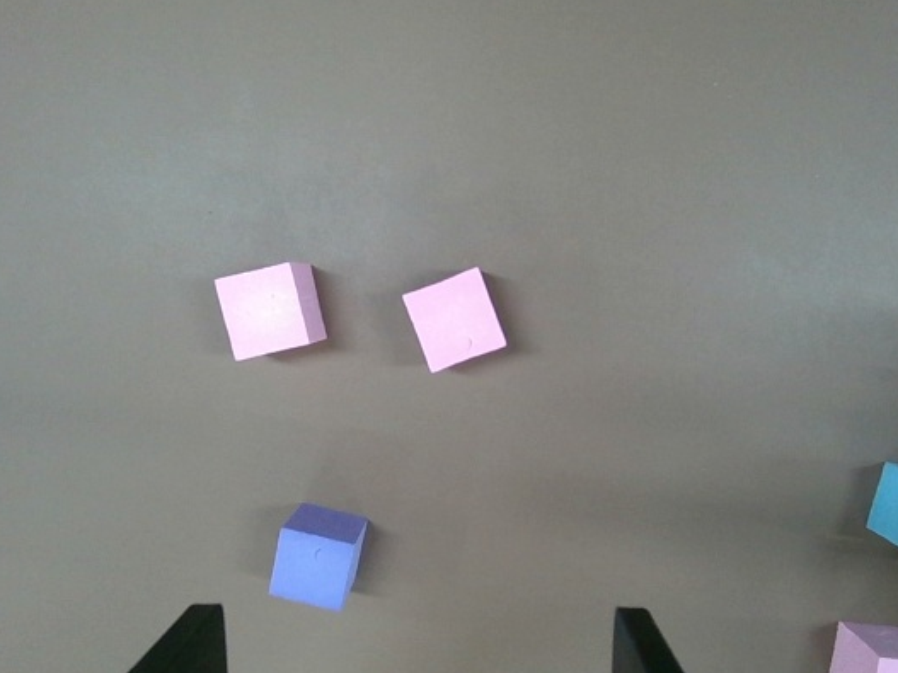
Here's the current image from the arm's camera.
Question: Does a 9.6 cm opening suffice to grasp the pink block at (x=452, y=312) across its width? Return a boolean.
Answer: true

Question: How broad is the light blue cube at (x=321, y=540)? Give it in cm.
Answer: ~6.4 cm

Question: How far is the pink cube at (x=888, y=670) from me, looking through this camera? Give it in cm.
Answer: ~51.6 cm

